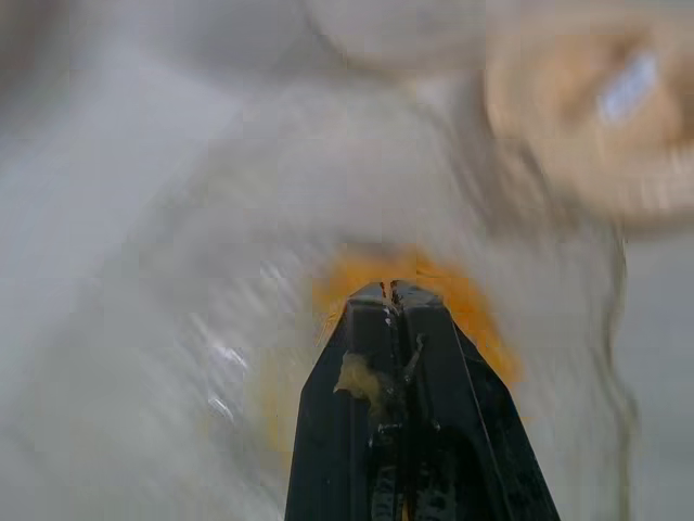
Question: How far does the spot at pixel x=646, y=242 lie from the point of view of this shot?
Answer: 19.1 cm

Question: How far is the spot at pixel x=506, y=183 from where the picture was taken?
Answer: 20.8 cm

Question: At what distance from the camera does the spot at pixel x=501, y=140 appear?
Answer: 20.5 cm

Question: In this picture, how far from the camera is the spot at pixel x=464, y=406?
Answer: 6.0 cm

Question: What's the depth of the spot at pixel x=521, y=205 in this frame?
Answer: 20.6 cm

